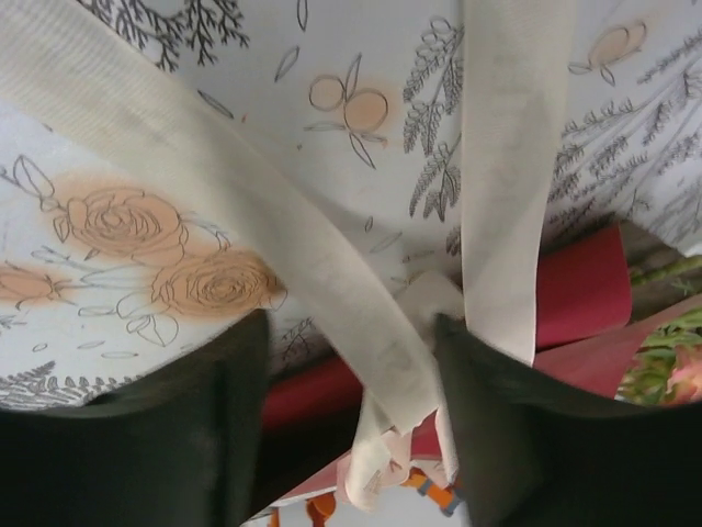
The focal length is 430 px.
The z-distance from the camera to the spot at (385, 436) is 15.8 centimetres.
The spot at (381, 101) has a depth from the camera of 9.8 centimetres.
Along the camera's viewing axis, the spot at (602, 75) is 10.8 centimetres out.
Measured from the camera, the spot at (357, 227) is 13.6 centimetres away.
